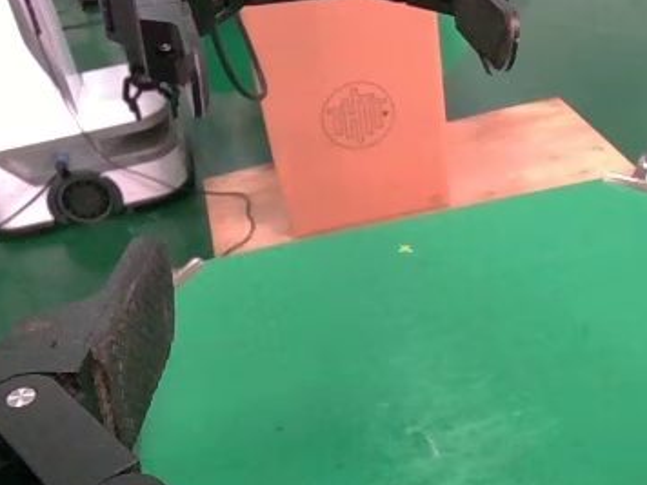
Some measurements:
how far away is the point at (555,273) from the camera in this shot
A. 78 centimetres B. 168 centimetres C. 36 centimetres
A
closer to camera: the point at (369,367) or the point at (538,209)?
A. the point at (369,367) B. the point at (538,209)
A
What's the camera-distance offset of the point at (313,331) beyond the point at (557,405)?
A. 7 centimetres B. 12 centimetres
B
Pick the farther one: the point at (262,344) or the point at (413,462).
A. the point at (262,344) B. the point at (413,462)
A
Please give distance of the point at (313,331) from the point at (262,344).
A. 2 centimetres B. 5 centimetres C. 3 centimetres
B
